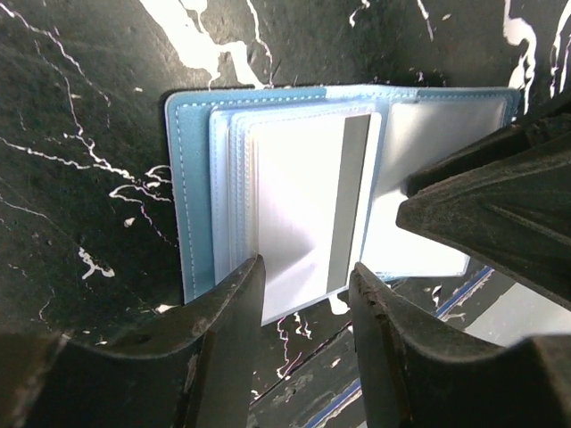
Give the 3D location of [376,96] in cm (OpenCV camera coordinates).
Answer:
(3.7, -4.8, 15.7)

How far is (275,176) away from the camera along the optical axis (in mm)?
147

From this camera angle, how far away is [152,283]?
0.494 feet

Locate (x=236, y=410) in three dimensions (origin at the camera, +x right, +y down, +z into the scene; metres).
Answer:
(-0.012, 0.049, 0.095)

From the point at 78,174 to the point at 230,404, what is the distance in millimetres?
81

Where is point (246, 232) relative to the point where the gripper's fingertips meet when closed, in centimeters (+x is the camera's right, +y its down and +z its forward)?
(-2.2, -1.2, 0.3)

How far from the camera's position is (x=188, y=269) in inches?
6.05

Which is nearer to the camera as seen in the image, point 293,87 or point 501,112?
point 293,87

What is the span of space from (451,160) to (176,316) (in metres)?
0.132

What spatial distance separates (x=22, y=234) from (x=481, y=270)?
28.9 cm

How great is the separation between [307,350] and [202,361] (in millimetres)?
168

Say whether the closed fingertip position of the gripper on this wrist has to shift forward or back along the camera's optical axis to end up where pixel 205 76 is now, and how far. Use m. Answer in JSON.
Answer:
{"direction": "back", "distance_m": 0.025}

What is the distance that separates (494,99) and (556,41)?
0.055m

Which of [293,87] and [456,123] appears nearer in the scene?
[293,87]

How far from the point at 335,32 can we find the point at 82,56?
82 millimetres

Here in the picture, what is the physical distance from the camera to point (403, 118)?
167 millimetres

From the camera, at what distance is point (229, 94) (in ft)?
0.427

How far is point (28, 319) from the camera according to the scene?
134mm

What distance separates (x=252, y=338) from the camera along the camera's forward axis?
0.117m

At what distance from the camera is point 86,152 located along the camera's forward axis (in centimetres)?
11.8

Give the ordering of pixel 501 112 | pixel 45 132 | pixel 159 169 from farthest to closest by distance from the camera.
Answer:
pixel 501 112 → pixel 159 169 → pixel 45 132

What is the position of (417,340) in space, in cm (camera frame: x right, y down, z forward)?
(2.4, 2.3, 6.9)

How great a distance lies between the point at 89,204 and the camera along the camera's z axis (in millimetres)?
126

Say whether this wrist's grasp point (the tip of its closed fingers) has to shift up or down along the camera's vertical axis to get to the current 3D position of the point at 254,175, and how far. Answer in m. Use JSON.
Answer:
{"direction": "up", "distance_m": 0.033}

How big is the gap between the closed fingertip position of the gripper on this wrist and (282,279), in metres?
0.026

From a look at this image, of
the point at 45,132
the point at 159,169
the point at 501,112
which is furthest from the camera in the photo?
the point at 501,112
